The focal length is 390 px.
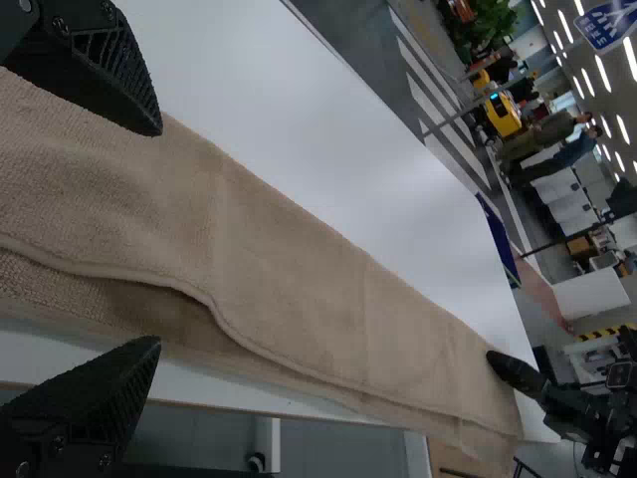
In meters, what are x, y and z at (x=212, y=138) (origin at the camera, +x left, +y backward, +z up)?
(0.097, -0.361, 0.089)

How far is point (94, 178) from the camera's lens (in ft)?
0.807

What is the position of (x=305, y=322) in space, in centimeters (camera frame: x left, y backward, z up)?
(1.1, -33.6, -7.5)

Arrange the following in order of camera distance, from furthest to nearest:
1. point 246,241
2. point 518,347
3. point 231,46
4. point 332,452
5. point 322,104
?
point 332,452, point 518,347, point 322,104, point 231,46, point 246,241

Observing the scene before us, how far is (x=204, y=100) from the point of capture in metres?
0.374

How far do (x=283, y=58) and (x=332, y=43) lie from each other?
316.1cm

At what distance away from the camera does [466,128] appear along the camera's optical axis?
650.9 cm

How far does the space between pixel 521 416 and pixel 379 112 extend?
0.585 m

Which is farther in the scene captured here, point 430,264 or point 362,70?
point 362,70

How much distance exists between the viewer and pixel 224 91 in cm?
40.3

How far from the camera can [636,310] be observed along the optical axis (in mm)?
5649

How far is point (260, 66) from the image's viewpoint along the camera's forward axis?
47.9 centimetres

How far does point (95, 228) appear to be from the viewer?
0.233 meters

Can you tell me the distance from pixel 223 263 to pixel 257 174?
0.127 metres

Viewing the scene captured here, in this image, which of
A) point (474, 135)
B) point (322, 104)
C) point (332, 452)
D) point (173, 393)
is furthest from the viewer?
point (474, 135)

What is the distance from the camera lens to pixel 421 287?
22.68 inches

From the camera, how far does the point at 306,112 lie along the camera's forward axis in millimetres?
522

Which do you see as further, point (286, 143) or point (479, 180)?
point (479, 180)

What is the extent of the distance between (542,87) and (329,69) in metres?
8.525

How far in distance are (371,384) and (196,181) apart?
0.250 metres

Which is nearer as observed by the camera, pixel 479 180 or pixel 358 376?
pixel 358 376

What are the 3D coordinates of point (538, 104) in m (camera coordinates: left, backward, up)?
(-4.138, -7.251, 2.456)

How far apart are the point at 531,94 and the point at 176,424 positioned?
823.5cm
